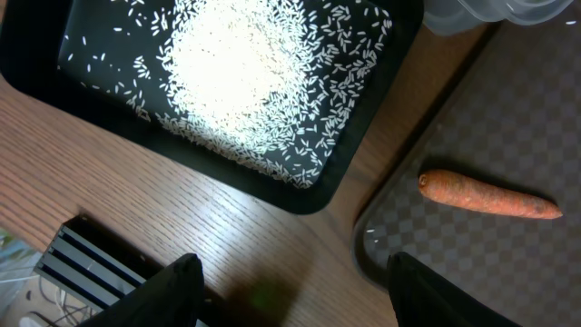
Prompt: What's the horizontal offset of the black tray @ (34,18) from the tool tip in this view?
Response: 19.7 cm to the left

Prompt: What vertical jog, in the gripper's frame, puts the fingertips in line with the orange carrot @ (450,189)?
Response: 5.0 cm down

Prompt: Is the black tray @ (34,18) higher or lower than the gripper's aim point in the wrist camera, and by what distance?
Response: 7.4 cm up

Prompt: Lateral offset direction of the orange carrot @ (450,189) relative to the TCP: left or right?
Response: Right

